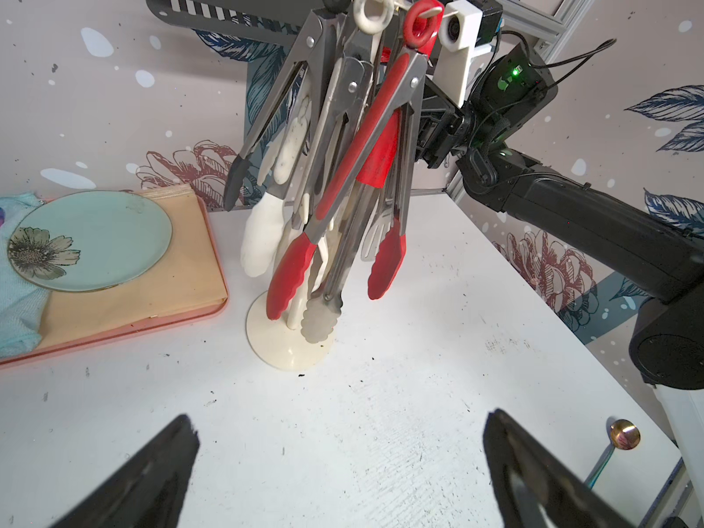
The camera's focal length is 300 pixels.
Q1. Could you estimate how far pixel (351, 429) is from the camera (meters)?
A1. 0.41 meters, roughly.

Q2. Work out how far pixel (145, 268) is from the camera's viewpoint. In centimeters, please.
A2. That's 43 centimeters.

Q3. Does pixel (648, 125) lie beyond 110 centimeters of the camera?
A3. No.

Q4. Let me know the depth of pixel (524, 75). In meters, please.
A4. Close to 0.33 meters.

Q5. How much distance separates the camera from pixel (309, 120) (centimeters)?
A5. Close to 23 centimeters.

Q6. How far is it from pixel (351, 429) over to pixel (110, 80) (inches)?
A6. Estimated: 22 inches.

